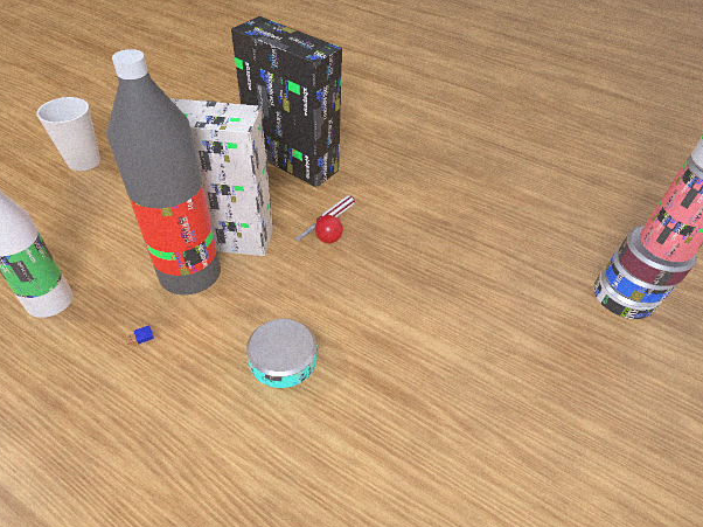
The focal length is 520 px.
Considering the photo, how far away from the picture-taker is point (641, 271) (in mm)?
664

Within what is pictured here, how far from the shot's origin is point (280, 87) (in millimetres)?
803

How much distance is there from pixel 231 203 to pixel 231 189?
24 mm

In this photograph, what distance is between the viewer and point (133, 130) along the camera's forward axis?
0.543 m

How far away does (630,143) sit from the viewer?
1024 mm

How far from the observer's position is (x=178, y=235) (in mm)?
641

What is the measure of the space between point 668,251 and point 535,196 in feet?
0.942

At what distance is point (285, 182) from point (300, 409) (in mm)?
427

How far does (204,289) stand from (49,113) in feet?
1.390

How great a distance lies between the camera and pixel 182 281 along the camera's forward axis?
69.8cm

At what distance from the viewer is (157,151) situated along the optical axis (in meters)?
0.555

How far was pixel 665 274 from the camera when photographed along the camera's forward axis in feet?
2.133

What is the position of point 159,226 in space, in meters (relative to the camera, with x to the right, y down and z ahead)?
(-0.230, -0.044, 0.626)

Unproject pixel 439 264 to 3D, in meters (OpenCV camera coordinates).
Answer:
(0.130, 0.003, 0.779)
